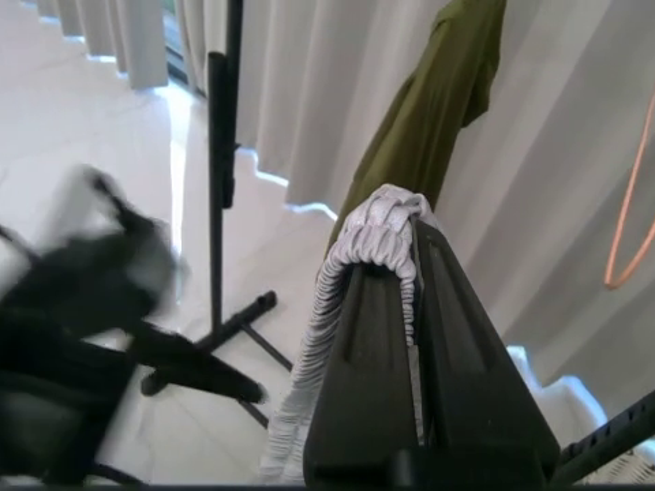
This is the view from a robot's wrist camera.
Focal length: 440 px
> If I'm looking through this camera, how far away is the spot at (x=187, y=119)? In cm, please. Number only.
181.6
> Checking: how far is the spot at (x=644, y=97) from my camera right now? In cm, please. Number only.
78.4
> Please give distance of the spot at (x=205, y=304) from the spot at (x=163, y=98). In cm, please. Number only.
106.2
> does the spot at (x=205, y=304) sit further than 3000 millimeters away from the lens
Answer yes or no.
No
